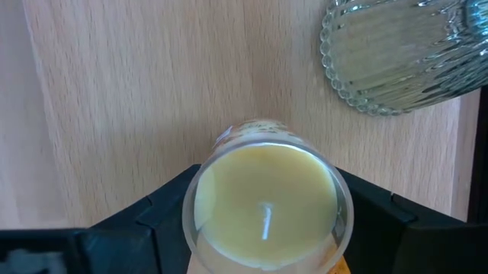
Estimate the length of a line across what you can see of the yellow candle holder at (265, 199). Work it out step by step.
Real size ~ 5.4 cm
Edges: (184, 196), (351, 196)
Apparent size = 351 - 184 = 167 px
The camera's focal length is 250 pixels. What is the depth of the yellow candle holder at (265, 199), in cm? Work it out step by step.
Distance = focal length * real size / apparent size = 250 * 5.4 / 167 = 8.1 cm
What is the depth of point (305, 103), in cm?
11.6
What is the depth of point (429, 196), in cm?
13.1
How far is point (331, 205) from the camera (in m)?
0.080
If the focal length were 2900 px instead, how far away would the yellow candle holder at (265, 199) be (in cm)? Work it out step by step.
Distance = focal length * real size / apparent size = 2900 * 5.4 / 167 = 93.8 cm
